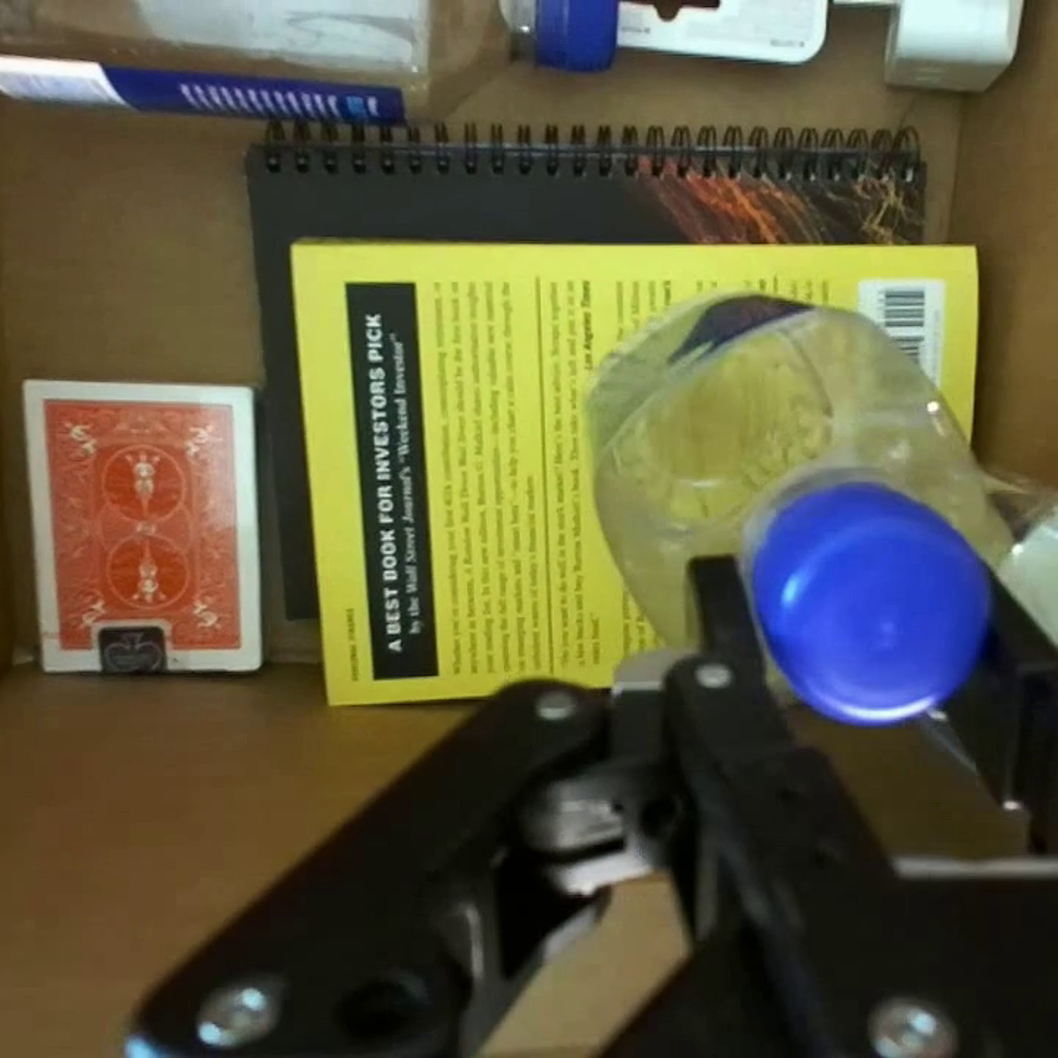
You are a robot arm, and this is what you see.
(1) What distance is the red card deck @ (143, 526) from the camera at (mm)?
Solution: 334
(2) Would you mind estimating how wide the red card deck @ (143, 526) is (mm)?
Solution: 66
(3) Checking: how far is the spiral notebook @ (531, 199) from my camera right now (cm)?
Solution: 34.1
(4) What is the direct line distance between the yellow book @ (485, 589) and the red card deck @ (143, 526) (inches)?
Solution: 4.2
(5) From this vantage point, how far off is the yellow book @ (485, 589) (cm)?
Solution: 33.3
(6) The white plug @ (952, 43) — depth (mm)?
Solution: 313
